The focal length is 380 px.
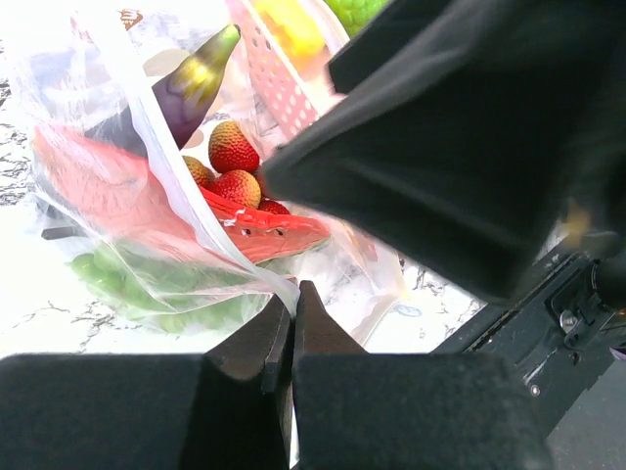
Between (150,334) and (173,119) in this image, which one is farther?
(150,334)

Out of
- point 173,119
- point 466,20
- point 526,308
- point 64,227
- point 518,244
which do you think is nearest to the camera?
point 466,20

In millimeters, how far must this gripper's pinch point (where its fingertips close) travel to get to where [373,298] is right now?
240

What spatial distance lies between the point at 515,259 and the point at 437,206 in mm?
23

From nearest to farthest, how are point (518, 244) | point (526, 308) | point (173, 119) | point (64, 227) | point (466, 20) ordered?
1. point (466, 20)
2. point (518, 244)
3. point (173, 119)
4. point (64, 227)
5. point (526, 308)

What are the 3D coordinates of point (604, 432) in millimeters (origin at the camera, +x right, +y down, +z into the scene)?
(338, 225, 444)

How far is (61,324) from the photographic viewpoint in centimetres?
28.3

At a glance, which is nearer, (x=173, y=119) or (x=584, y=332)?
(x=173, y=119)

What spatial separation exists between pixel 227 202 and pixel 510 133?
0.165 metres

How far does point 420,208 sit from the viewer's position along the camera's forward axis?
9.9cm

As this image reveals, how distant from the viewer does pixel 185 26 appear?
0.370 meters

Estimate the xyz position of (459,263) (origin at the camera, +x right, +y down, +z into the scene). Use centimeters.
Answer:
(3.6, 0.6, 9.6)

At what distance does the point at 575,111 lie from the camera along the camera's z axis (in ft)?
0.213

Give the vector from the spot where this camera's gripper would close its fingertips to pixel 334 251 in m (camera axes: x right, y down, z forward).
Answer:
(0.024, -0.008, 0.222)

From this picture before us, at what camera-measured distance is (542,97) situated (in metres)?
0.065

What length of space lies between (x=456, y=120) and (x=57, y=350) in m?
0.315

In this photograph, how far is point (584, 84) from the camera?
61 millimetres

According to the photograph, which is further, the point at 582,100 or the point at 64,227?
the point at 64,227

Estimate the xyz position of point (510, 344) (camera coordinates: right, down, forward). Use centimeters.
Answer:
(21.8, 11.7, 42.7)

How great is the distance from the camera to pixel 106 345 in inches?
11.41

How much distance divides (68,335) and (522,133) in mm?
320

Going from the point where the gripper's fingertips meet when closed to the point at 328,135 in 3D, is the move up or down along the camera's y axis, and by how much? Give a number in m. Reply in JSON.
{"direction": "up", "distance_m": 0.044}

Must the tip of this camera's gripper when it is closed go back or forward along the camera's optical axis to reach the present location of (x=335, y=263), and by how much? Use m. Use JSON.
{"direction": "forward", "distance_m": 0.222}

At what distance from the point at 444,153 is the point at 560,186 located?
24 millimetres

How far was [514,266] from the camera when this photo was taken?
91 mm

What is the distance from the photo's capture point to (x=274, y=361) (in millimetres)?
73

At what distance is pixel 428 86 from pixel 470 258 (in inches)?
1.73
